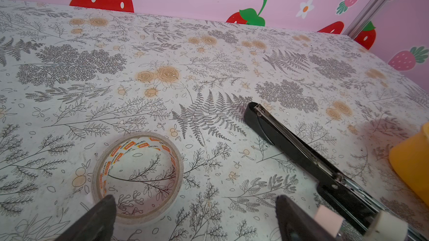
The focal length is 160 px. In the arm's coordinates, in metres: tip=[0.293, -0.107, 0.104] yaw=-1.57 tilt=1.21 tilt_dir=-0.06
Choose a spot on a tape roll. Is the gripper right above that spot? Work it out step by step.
Tape roll: at (138, 177)
Where the gripper would land: (180, 233)
Offset right in the image ≈ -0.051 m
Offset up in the image ≈ 0.049 m
Image right, in the arm's axes = (cos(yaw), sin(yaw)) = (cos(-1.57), sin(-1.57)) = (0.001, -1.000)
Image up, in the arm's axes = (-sin(yaw), cos(yaw)) = (1.000, 0.001)
Move = offset right × image right + offset up × image up = -0.051 × (0.001, -1.000) + 0.049 × (1.000, 0.001) = (0.049, 0.051) m
New position = tip + move = (0.293, -0.107) + (0.049, 0.051) = (0.342, -0.056) m
Distance to move = √(0.049² + 0.051²) = 0.071 m
Lined up (within 0.02 m)? 0.071 ≥ 0.02, so no
